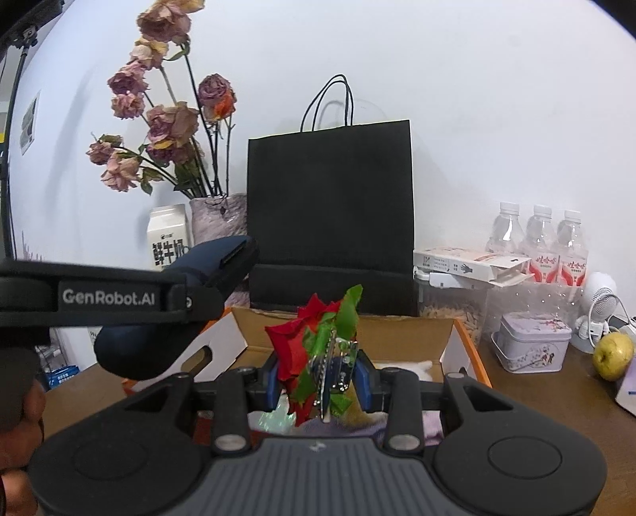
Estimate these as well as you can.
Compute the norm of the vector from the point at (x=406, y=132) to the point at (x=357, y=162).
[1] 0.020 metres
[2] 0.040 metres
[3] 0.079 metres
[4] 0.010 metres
3
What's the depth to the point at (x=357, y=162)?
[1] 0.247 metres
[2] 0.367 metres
2
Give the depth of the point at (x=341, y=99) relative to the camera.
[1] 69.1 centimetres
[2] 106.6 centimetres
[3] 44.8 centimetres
3
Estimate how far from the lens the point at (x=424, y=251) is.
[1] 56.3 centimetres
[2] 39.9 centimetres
2
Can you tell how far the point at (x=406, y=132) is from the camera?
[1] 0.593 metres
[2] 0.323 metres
2
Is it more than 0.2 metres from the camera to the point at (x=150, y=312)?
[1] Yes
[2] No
2
